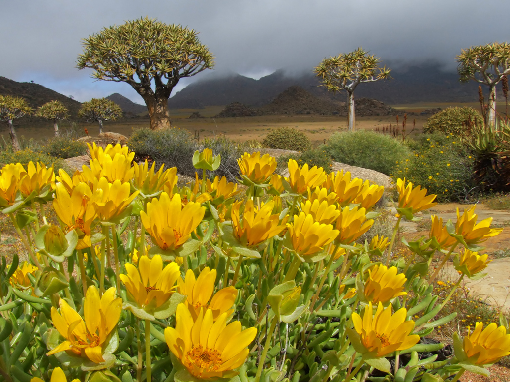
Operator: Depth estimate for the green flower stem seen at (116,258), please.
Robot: Estimated at 0.334 m.
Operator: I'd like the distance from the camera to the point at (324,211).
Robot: Somewhere near 0.334 m.
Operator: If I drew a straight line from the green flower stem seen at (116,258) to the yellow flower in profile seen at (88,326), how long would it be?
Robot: approx 0.054 m
